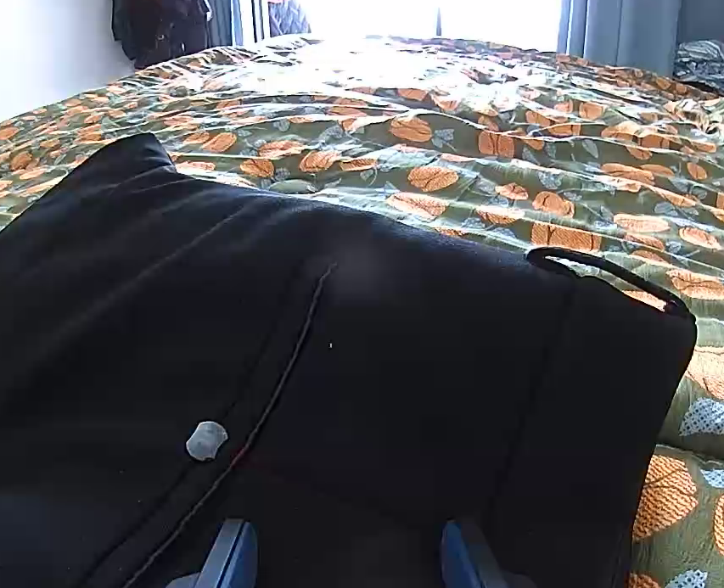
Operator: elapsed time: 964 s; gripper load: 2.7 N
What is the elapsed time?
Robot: 964 s
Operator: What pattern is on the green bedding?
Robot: Orange and pale leaf shapes
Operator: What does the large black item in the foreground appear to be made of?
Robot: Fabric
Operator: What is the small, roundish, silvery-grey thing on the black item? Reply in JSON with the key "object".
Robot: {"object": "button"}
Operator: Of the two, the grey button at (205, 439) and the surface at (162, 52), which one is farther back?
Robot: Checking the grey button at (205, 439) against the surface at (162, 52), the farther from the camera turns out to be the surface at (162, 52).
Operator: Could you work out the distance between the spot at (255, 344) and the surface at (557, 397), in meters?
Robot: The distance separating the spot at (255, 344) and the surface at (557, 397) is roughly 0.084m.
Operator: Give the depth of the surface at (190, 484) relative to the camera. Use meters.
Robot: The depth of the surface at (190, 484) is 0.121m.
